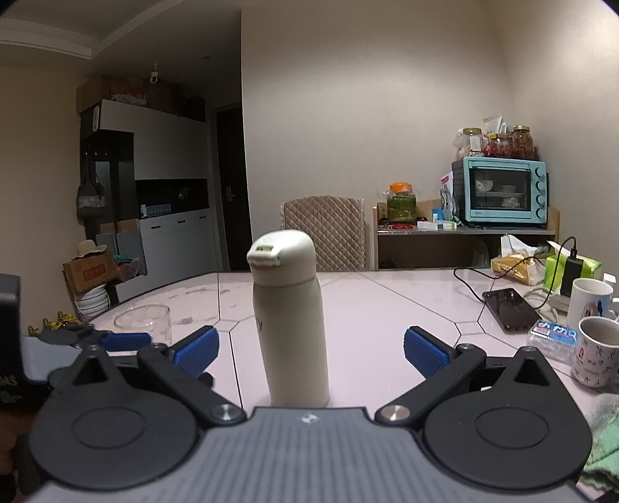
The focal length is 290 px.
| the table at (394,309) camera depth | 0.53 m. |
| Euclidean the spot at (81,235)–the table at (394,309) | 2.49 m. |
| distance between the bottle at (291,320) and the spot at (232,201) | 3.25 m. |
| est. distance the spot at (364,36) to the spot at (247,147) | 0.98 m. |
| depth of the bottle at (291,320) | 0.25 m. |
| less depth (the spot at (247,147) vs the spot at (494,309)) | The spot at (494,309). |
| camera-to-spot at (459,226) distance | 1.16 m. |
| the spot at (364,36) z distance from camera | 1.27 m. |
